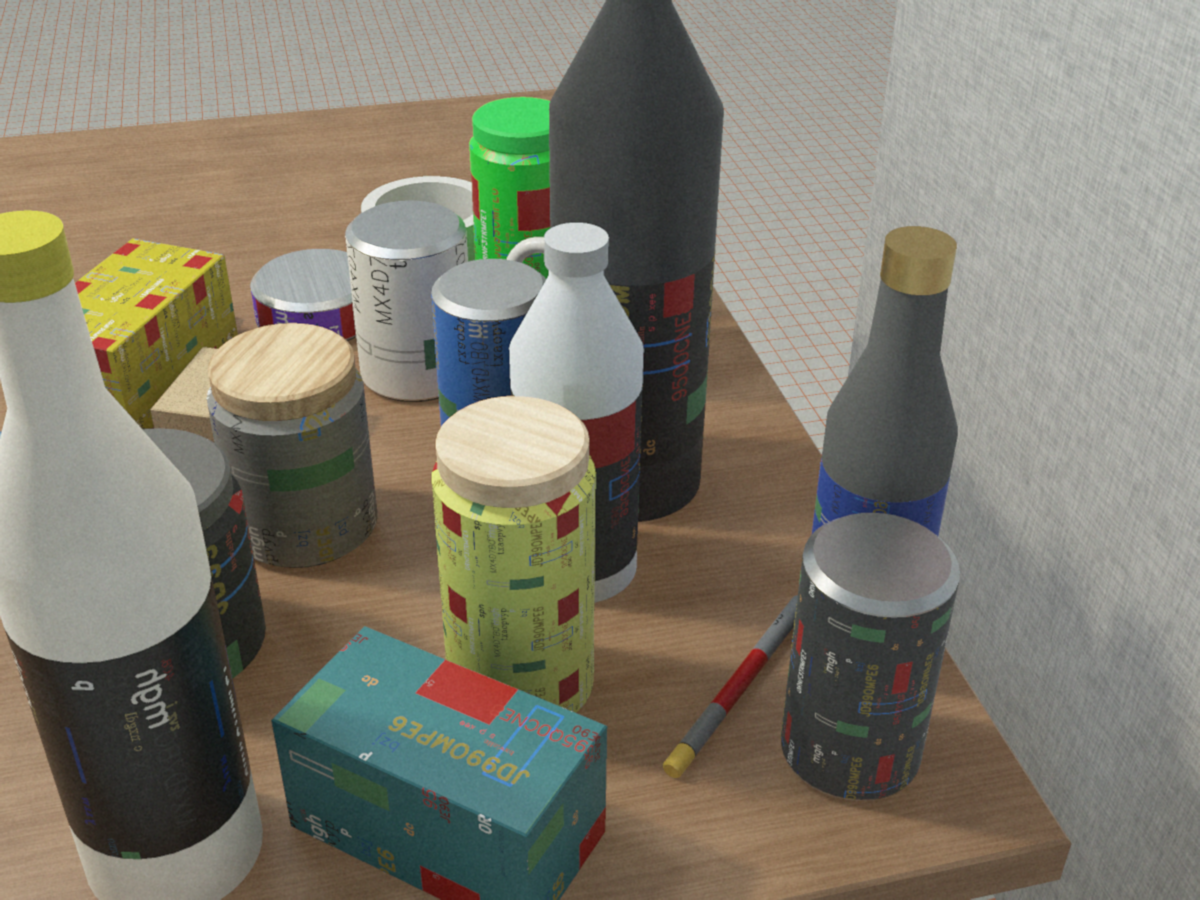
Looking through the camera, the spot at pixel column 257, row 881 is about 60.5 cm away.
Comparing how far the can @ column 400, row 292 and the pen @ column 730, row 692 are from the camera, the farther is the can.
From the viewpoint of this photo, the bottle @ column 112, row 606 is 48.9 cm away.
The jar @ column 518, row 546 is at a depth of 59.9 cm.
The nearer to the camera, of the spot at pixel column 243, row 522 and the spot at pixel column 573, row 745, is the spot at pixel column 573, row 745.
